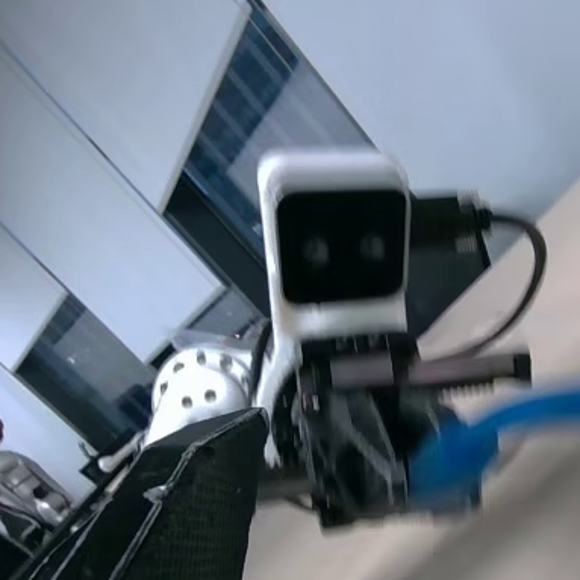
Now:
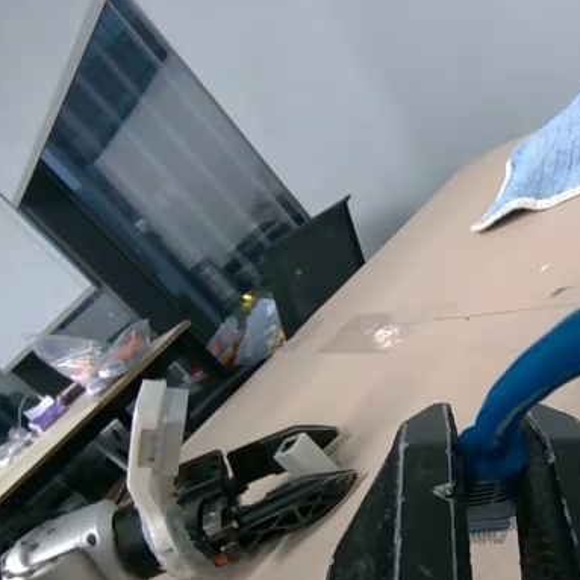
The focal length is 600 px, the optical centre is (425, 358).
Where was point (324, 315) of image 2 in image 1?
[460, 311]
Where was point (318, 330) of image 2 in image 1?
[455, 326]
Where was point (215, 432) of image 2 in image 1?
hidden
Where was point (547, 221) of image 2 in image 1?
out of view
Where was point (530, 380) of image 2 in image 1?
on the gripper
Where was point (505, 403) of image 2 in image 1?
on the gripper
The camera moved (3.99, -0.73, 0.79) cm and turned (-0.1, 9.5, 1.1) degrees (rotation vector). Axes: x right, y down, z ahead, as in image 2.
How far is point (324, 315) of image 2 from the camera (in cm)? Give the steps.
Match in image 1: (460, 311)
Lens distortion: small
Without the rotation = (460, 311) rotated by (0.1, -9.5, -1.1) degrees = (359, 310)
Shift in x = 359 − 324 = 35 px
Pixels from centre = 359 − 425 = -66 px
Depth = (focal length × move right − pixels from centre × move ahead) ÷ shift = (600 × 3.99 − (-66) × 0.79) ÷ 35 = (2394 − (-52.14)) ÷ 35 = 2446.14 ÷ 35 = 69.9 cm
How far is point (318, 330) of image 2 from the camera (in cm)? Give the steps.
Match in image 1: (455, 326)
Lens distortion: small
Without the rotation = (455, 326) rotated by (0.1, -9.5, -1.1) degrees = (355, 325)
Shift in x = 355 − 318 = 37 px
Pixels from centre = 355 − 425 = -70 px
Depth = (focal length × move right − pixels from centre × move ahead) ÷ shift = (600 × 3.99 − (-70) × 0.79) ÷ 37 = (2394 − (-55.3)) ÷ 37 = 2449.3 ÷ 37 = 66.2 cm
